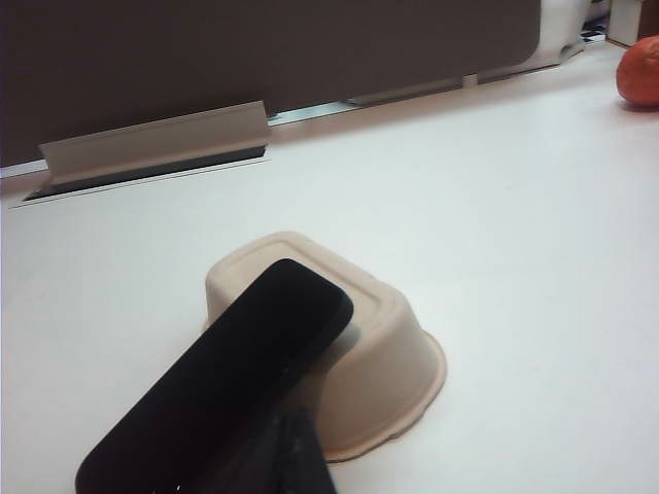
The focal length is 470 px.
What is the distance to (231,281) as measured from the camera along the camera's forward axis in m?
0.314

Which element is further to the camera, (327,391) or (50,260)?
(50,260)

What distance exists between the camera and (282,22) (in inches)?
26.79

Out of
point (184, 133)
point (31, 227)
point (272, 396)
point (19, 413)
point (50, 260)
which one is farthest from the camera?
point (184, 133)

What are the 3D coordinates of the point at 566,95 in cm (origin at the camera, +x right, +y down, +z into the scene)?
(31.2, -20.3, 63.6)

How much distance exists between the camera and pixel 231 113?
0.725 metres

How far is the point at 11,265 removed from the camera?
525 millimetres

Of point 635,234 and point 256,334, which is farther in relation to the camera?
point 635,234

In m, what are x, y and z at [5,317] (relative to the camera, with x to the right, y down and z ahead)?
(-0.303, 0.066, 0.432)

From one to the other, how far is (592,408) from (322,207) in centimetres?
31.9

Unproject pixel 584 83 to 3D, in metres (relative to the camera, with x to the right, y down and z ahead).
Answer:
(0.348, -0.226, 0.659)

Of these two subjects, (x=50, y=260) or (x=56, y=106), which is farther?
(x=56, y=106)

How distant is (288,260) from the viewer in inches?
11.01

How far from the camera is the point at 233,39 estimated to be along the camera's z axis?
2.274 feet

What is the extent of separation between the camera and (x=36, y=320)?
41.8 centimetres

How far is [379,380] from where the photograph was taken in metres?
0.244

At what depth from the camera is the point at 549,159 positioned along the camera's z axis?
19.24 inches

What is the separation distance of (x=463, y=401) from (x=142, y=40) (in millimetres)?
680

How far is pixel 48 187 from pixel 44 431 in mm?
555

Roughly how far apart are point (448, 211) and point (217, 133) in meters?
0.443

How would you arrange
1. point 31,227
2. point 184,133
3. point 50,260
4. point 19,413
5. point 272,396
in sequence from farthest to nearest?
point 184,133 > point 31,227 > point 50,260 > point 19,413 > point 272,396

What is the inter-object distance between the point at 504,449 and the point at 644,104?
1.630ft

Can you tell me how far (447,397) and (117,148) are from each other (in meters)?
0.681
